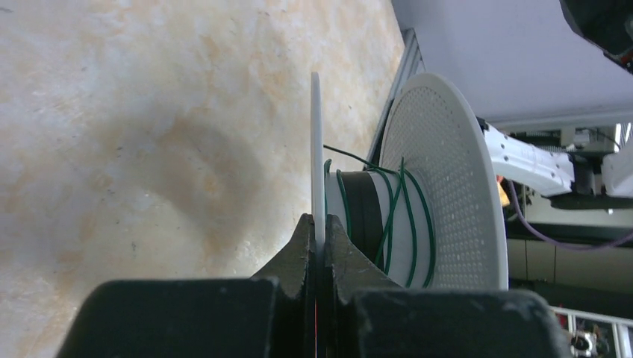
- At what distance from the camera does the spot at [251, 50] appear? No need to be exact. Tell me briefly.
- About 303 millimetres from the camera.
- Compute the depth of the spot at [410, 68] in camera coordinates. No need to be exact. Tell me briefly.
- Estimated at 692 millimetres.
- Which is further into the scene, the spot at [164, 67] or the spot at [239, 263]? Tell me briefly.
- Probably the spot at [239, 263].
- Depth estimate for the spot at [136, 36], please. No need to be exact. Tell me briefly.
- 215 millimetres from the camera.
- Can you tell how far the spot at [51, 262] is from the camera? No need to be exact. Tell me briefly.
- It's roughly 176 millimetres from the lens.
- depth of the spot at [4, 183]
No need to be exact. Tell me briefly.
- Maybe 161 millimetres.
